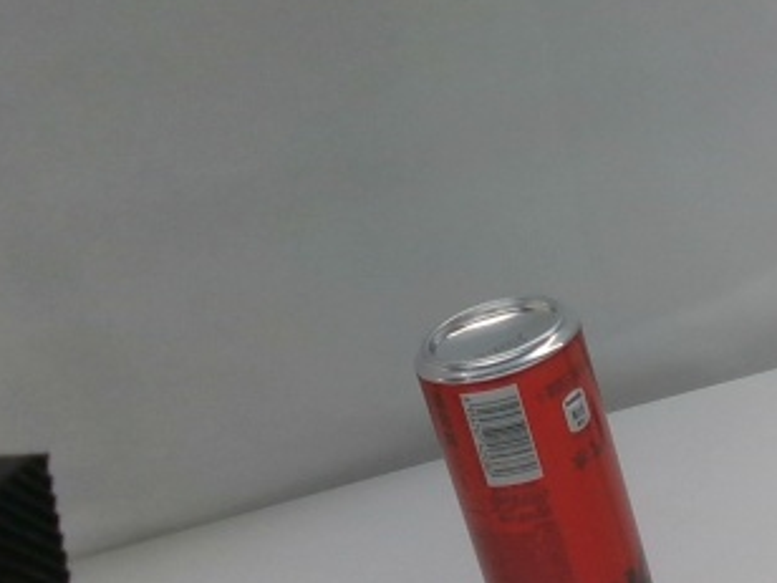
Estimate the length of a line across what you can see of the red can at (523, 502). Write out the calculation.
Real size: about 5.1 cm
Edge pixels: (465, 519), (620, 476)
Apparent size = sqrt((620 - 465)^2 + (519 - 476)^2) = 161 px
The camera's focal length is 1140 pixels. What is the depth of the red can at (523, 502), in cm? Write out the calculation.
Depth = focal length * real size / apparent size = 1140 * 5.1 / 161 = 36.1 cm
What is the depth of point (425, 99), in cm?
57.1
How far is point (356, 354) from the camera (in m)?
0.606
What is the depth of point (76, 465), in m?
0.604
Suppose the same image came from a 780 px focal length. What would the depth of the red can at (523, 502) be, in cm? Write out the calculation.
Depth = focal length * real size / apparent size = 780 * 5.1 / 161 = 24.7 cm
